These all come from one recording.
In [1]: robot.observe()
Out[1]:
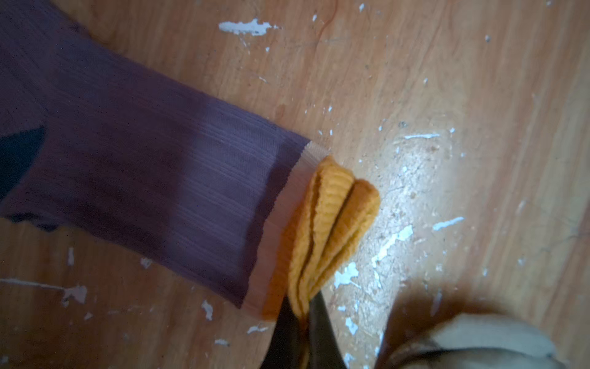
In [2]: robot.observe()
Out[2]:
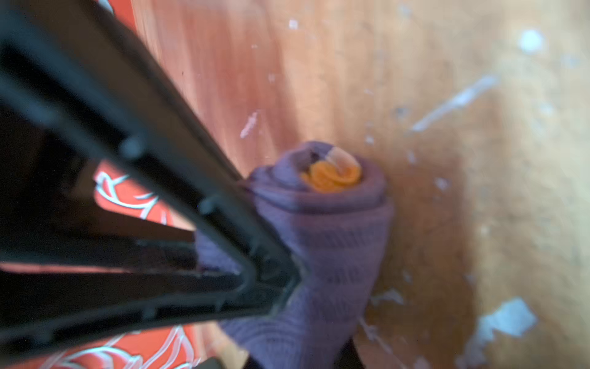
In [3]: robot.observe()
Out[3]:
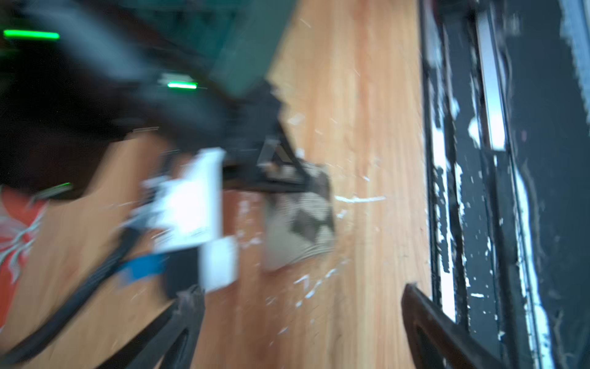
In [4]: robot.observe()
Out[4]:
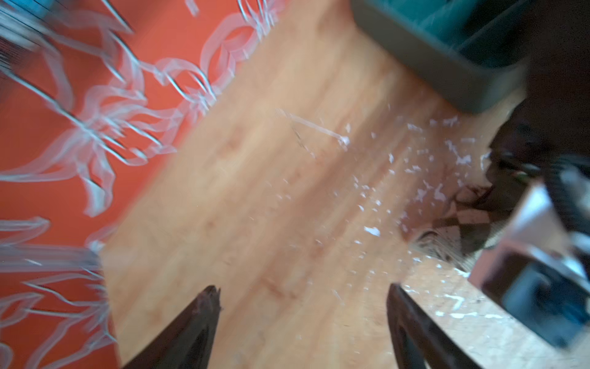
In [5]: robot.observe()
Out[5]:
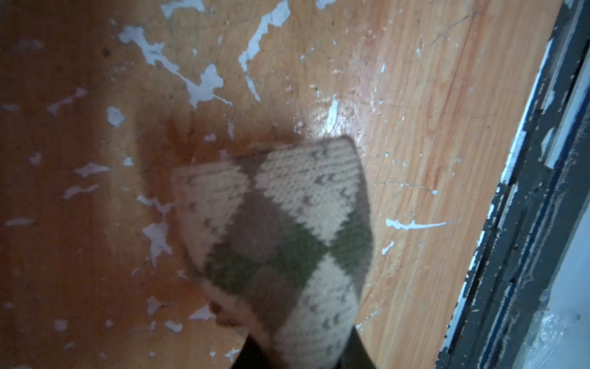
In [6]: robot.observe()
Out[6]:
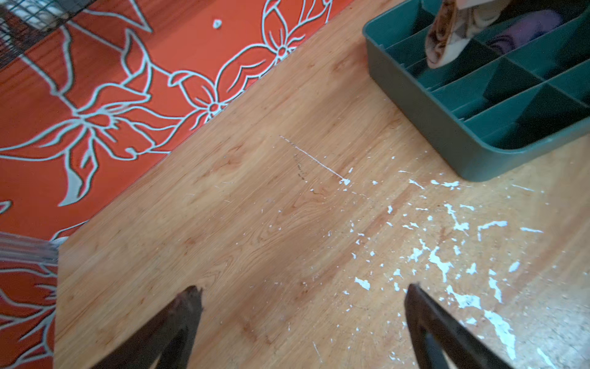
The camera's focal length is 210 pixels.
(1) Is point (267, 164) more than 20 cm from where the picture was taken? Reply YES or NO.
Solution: YES
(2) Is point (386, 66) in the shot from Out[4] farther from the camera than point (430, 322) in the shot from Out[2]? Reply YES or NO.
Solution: YES
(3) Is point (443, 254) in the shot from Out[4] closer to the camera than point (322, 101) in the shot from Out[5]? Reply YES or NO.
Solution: NO
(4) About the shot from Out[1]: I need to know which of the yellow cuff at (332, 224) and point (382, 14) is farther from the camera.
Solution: Point (382, 14)
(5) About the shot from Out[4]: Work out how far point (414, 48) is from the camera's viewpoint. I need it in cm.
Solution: 27.4 cm
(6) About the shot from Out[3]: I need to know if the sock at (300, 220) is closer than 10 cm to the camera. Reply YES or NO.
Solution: NO
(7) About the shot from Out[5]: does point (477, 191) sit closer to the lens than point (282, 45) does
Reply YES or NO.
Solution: NO
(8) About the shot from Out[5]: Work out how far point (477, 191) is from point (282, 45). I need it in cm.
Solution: 15.5 cm
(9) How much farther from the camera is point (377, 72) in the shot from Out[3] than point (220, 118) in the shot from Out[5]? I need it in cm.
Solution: 15.4 cm
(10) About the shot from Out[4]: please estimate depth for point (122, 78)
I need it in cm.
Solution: 42.1 cm
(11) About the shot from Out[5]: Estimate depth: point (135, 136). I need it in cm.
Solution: 8.2 cm
